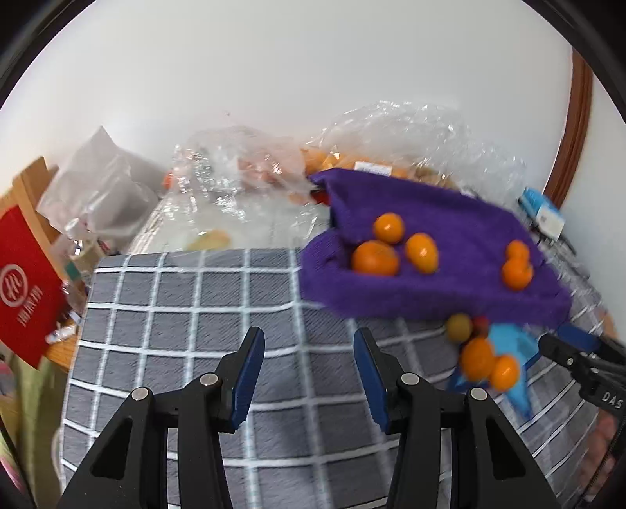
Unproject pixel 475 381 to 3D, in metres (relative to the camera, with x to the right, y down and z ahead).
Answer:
(0.130, 0.086, 0.140)

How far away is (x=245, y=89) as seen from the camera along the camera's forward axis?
0.319 metres

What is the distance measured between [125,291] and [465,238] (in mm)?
403

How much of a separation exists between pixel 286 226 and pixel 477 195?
338 millimetres

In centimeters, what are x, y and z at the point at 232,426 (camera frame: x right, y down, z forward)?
(-2.4, 4.8, 6.1)

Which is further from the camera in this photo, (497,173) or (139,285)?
(497,173)

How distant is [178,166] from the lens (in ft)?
0.792

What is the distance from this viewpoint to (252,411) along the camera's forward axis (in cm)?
13.6

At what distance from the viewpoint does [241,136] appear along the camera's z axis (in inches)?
10.69

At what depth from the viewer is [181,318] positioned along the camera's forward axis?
6.85 inches

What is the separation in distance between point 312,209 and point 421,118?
270mm

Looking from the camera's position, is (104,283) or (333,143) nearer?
(104,283)

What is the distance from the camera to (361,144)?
0.346 m

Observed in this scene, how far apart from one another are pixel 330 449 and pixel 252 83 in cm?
48.9

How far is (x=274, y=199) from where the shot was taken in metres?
0.264

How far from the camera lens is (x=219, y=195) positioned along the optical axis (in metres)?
0.250

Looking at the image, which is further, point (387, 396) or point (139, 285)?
point (139, 285)
